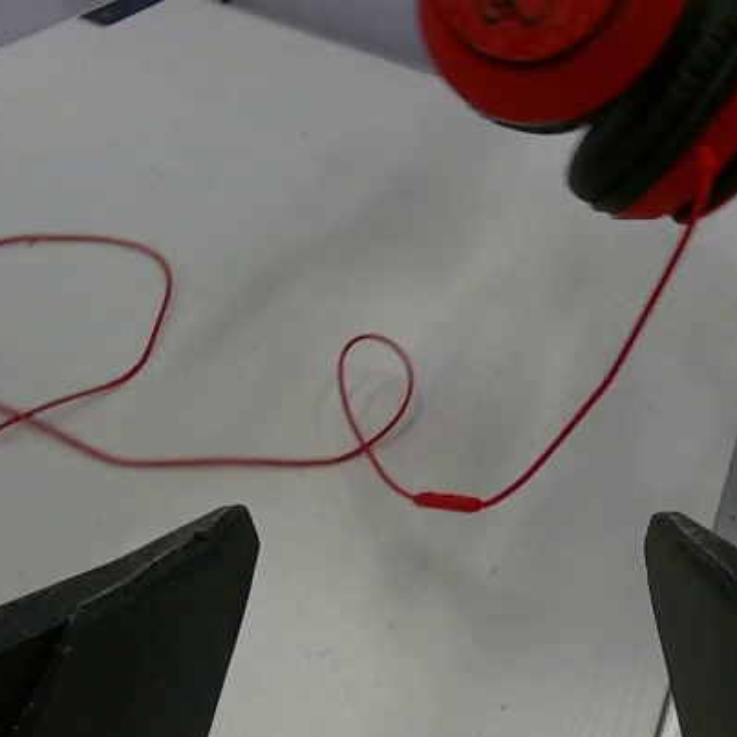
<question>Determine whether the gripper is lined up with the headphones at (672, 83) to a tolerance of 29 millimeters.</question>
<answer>no</answer>
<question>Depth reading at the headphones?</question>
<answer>around 224 millimeters</answer>
